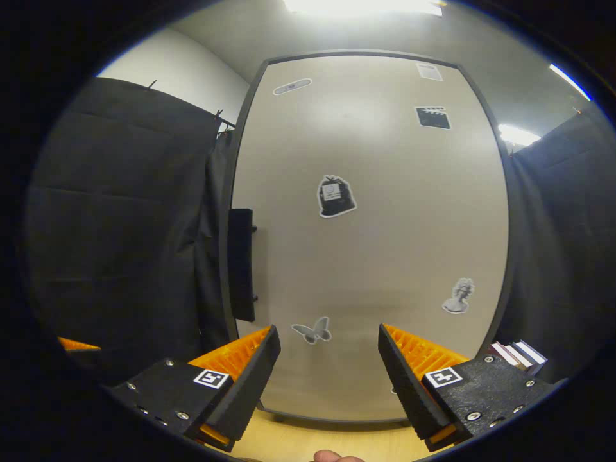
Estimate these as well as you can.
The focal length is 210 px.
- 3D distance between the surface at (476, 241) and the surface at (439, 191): 8.3 centimeters
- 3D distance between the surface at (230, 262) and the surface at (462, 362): 23.1 centimeters
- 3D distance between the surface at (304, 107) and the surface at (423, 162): 18.5 centimeters
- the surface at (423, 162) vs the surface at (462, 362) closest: The surface at (462, 362)
